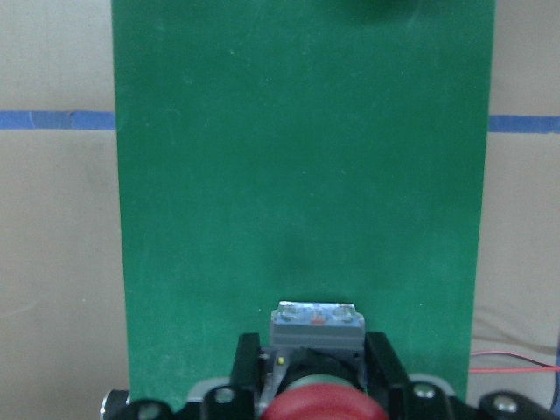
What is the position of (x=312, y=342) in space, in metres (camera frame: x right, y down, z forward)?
(0.011, 0.049, 0.150)

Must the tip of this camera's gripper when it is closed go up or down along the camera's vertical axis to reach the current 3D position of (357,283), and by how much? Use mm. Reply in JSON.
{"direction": "up", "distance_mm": 26}

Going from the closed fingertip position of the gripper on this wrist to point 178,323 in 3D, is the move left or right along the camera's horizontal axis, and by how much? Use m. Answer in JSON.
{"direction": "left", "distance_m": 0.055}

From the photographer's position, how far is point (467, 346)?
178 millimetres

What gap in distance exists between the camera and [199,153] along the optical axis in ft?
0.536

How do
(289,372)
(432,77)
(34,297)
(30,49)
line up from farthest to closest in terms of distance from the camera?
(34,297) → (30,49) → (432,77) → (289,372)

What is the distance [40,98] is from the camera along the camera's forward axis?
0.226 metres

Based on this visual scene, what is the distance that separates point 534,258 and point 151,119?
0.762 ft

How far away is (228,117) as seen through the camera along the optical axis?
0.162m

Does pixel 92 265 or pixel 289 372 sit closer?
pixel 289 372

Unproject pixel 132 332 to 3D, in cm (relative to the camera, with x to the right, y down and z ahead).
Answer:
(-6.3, 5.2, 17.2)

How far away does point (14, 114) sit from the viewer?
227 mm

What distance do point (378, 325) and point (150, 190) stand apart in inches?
4.42

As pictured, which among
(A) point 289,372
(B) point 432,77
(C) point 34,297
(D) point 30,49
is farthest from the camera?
(C) point 34,297

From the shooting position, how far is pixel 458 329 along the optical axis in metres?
0.177

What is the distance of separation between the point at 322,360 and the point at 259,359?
0.023m

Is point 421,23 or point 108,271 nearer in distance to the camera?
point 421,23

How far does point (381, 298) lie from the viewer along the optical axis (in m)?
0.175

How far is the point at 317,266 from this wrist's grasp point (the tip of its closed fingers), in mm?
36

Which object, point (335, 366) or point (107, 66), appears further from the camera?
point (107, 66)

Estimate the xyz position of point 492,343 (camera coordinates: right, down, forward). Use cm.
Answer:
(13.2, 8.4, 25.5)

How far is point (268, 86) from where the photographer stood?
6.36 inches

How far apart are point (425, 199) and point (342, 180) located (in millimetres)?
35

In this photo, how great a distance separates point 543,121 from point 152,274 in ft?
0.754

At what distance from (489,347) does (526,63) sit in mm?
172

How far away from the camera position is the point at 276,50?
16.0 cm

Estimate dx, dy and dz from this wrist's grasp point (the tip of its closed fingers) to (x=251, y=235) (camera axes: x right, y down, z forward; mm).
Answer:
(-24, -47, 9)
